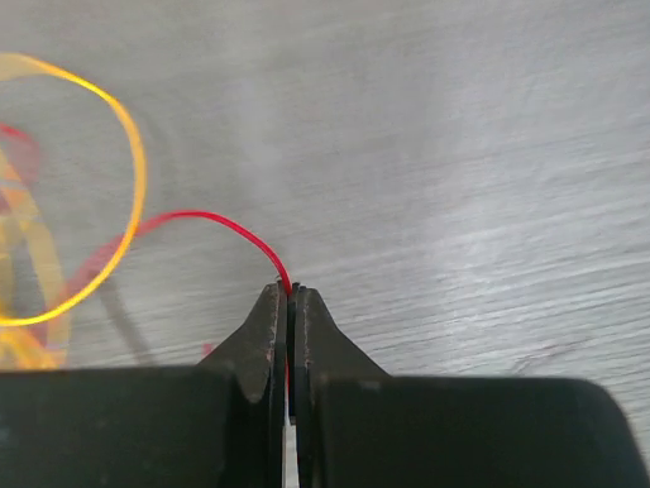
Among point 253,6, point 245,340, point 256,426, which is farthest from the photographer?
point 253,6

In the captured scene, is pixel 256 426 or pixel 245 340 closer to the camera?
pixel 256 426

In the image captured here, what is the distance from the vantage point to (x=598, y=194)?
0.627 ft

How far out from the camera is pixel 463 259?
19.3 centimetres

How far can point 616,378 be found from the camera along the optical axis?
197 mm

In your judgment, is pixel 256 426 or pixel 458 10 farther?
pixel 458 10

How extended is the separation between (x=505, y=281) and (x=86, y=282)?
6.48 inches

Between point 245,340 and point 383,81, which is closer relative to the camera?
point 245,340

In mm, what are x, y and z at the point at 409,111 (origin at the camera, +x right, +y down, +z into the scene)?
(32, -50, 189)

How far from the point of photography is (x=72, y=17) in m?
0.18

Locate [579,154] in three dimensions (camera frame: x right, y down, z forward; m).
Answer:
(0.096, -0.034, 0.190)

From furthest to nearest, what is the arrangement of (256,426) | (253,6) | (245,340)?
(253,6)
(245,340)
(256,426)

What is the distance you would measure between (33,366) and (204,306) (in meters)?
0.07

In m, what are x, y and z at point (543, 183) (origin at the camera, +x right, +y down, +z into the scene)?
(0.083, -0.023, 0.191)

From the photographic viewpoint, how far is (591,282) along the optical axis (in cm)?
19.4

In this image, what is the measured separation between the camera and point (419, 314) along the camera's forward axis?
195 mm

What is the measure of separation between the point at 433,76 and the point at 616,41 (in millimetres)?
69

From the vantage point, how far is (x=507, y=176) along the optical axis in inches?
7.50

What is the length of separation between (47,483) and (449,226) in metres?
0.18

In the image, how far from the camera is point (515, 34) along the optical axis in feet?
0.61

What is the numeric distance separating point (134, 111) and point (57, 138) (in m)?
0.03

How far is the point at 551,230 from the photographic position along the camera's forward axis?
0.19 metres

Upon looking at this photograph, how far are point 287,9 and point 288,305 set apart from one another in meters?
0.12
